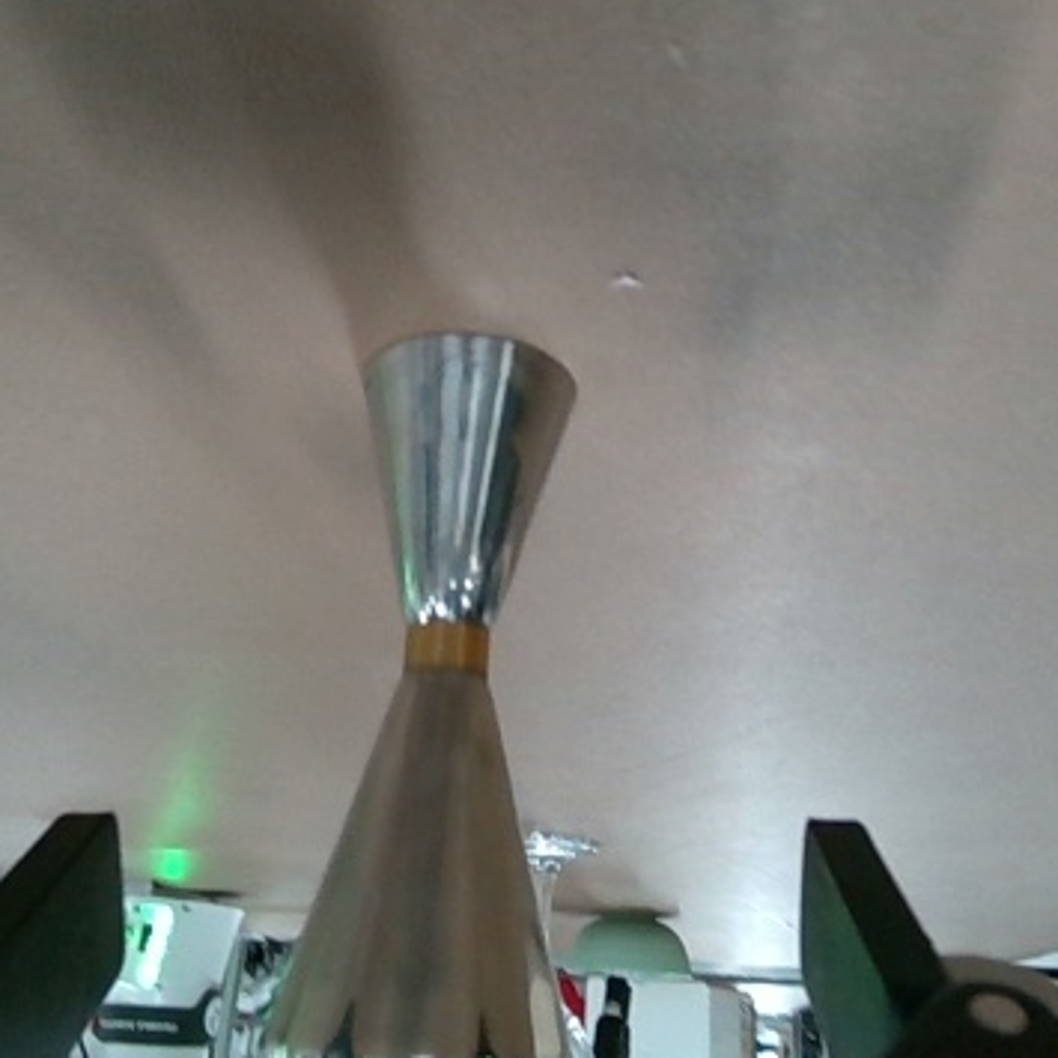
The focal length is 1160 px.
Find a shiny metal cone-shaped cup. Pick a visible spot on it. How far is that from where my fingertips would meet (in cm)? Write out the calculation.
Where the fingertips would meet: pixel (461, 884), depth ≈ 16.4 cm
Shiny metal cone-shaped cup: pixel (421, 964), depth ≈ 15.8 cm
Ahead = object depth − fingertip depth = 15.8 − 16.4 = -0.6 cm
Right of the fingertips ≈ -0.5 cm
Down from the fingertips ≈ 0.8 cm
Total distance = √(ahead² + right² + down²) = √((-0.6)² + (-0.5)² + 0.8²) = 1.1 cm
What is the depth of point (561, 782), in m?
0.561
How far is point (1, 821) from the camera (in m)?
0.799
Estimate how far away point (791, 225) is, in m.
0.170
